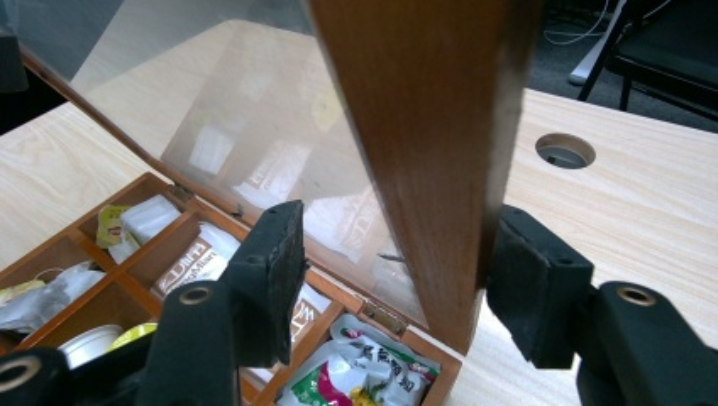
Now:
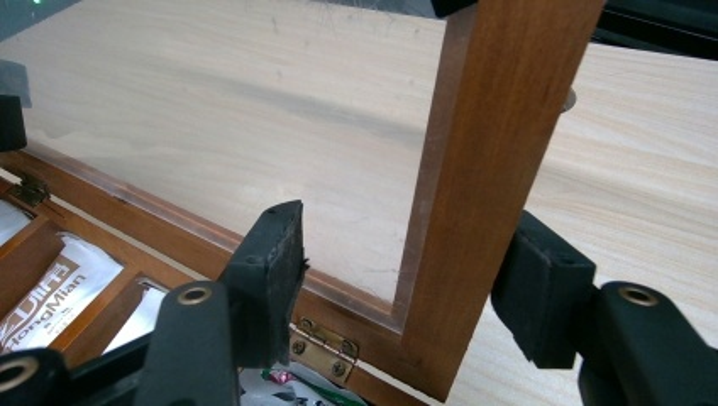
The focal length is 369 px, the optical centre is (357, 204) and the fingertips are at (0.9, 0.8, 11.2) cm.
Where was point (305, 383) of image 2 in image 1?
[371, 338]
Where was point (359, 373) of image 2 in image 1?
[409, 333]
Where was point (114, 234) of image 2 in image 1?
[241, 226]
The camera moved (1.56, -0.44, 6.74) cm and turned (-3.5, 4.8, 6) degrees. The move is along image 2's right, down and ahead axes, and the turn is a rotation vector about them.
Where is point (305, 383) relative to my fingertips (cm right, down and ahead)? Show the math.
Match in image 1: (371, 338)
Lens distortion: small
Without the rotation = (371, 338) rotated by (3.5, -4.8, -6) degrees = (353, 312)
Disparity in y = 312 − 383 = -71 px
Pixels from centre = 312 − 204 = 108 px
Depth = (focal length × move down − pixels from centre × move ahead) ÷ disparity = (369 × (-0.44) − 108 × 6.74) ÷ (-71) = (-162.36 − 727.92) ÷ (-71) = -890.28 ÷ (-71) = 12.5 cm
Right of the camera = (x − centre x) × depth ÷ focal length = (305 − 357) × 12.5 ÷ 369 = -1.8 cm
Down from the camera = (y − centre y) × depth ÷ focal length = (383 − 204) × 12.5 ÷ 369 = 6.1 cm
Offset = (right, down, depth) − fingertips = (-1.8, 6.1, 12.5) − (0.9, 0.8, 11.2) = (-2.7, 5.3, 1.3) cm
Between the fingers? no
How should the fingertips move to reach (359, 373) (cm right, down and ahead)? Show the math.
Match in image 1: (409, 333)
Lens distortion: small
Without the rotation = (409, 333) rotated by (3.5, -4.8, -6) degrees = (389, 303)
Disparity in y = 303 − 373 = -70 px
Pixels from centre = 303 − 204 = 99 px
Depth = (focal length × move down − pixels from centre × move ahead) ÷ disparity = (369 × (-0.44) − 99 × 6.74) ÷ (-70) = (-162.36 − 667.26) ÷ (-70) = -829.62 ÷ (-70) = 11.9 cm
Right of the camera = (x − centre x) × depth ÷ focal length = (359 − 357) × 11.9 ÷ 369 = 0.1 cm
Down from the camera = (y − centre y) × depth ÷ focal length = (373 − 204) × 11.9 ÷ 369 = 5.5 cm
Offset = (right, down, depth) − fingertips = (0.1, 5.5, 11.9) − (0.9, 0.8, 11.2) = (-0.8, 4.7, 0.7) cm
Between the fingers? no
